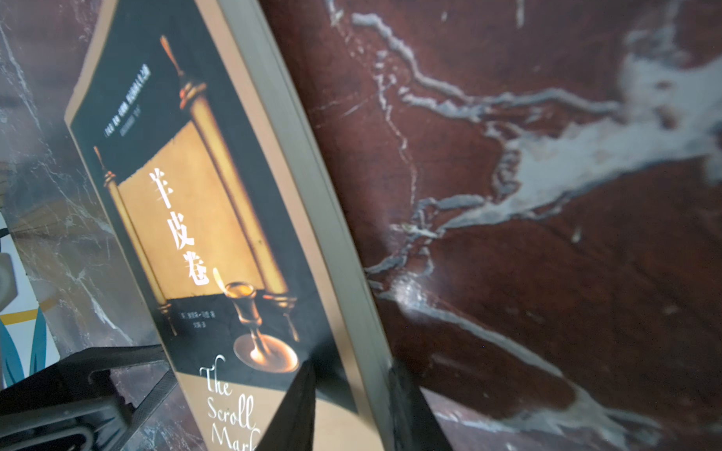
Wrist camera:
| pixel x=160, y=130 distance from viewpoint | 94 mm |
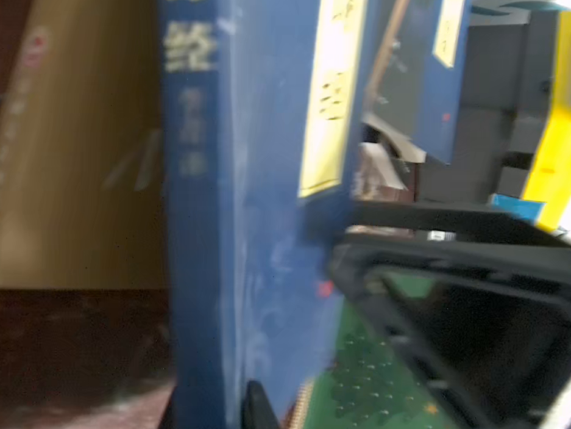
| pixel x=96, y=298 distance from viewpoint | 99 mm |
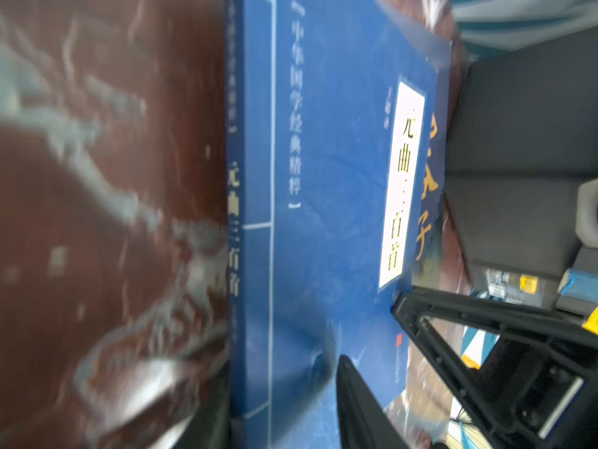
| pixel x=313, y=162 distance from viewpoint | 80 mm |
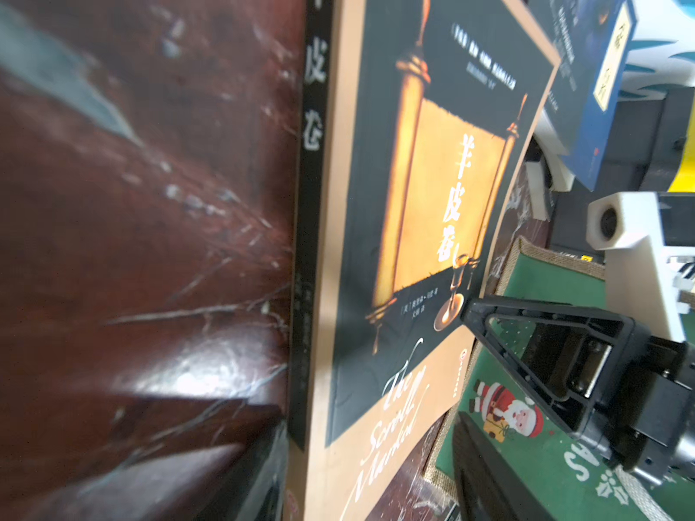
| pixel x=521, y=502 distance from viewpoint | 58 mm |
